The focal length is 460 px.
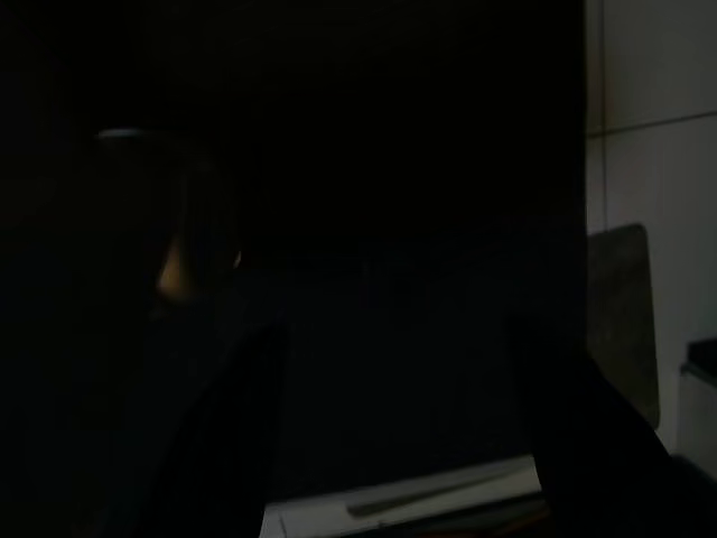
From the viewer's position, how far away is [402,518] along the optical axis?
2.623 ft

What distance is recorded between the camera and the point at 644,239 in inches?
27.35

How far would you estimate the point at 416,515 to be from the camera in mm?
802

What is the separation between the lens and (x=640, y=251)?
699 millimetres

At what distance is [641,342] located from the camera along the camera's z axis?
0.738m

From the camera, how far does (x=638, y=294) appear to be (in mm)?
715
